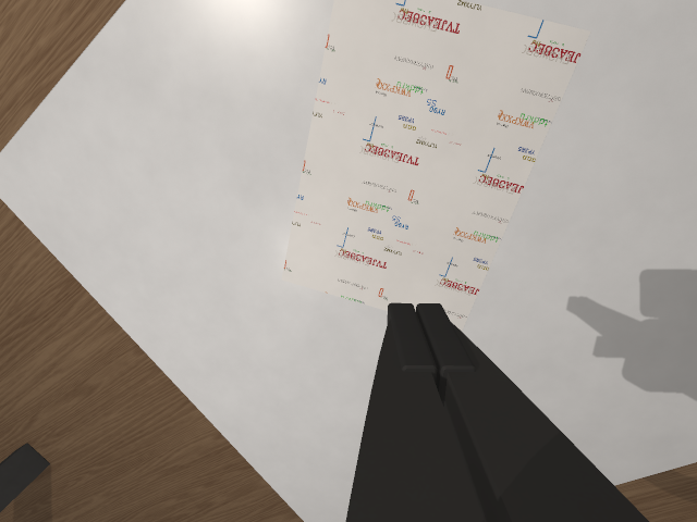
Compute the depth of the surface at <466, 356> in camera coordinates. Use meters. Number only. 0.084
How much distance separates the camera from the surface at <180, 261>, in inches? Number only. 17.6
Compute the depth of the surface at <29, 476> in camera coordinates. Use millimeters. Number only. 1625
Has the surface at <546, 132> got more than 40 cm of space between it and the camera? no
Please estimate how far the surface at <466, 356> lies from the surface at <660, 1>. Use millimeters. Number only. 369
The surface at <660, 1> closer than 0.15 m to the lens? no
